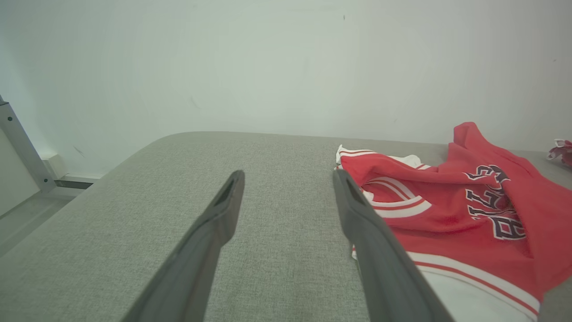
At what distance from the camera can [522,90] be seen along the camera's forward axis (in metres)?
0.560

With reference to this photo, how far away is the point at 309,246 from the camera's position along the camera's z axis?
0.745 feet

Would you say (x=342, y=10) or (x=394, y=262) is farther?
(x=342, y=10)

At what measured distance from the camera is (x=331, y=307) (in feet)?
0.599

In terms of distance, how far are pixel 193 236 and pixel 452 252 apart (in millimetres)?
234

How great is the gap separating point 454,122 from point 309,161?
52.5 centimetres

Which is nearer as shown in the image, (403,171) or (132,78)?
(403,171)

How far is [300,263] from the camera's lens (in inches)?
8.40

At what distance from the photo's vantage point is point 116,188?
0.315 metres

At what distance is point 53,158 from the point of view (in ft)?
2.372

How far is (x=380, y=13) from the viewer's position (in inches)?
19.78

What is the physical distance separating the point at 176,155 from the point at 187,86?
31.6 cm

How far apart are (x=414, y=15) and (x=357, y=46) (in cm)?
14.4

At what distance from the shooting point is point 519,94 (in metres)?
0.566

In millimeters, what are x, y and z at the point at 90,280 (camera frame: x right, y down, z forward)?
(-185, 102, 193)

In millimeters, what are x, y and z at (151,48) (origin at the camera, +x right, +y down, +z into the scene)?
(-366, -335, 570)

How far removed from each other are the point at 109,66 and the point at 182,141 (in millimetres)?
399

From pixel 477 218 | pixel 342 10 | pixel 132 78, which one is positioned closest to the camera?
pixel 477 218

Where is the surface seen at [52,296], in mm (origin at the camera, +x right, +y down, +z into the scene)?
(-211, 112, 179)

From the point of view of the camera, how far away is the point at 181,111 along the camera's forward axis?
2.133ft

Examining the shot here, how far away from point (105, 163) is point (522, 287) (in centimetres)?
104.5

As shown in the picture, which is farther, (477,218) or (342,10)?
(342,10)

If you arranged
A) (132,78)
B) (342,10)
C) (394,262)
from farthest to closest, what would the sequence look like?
1. (132,78)
2. (342,10)
3. (394,262)
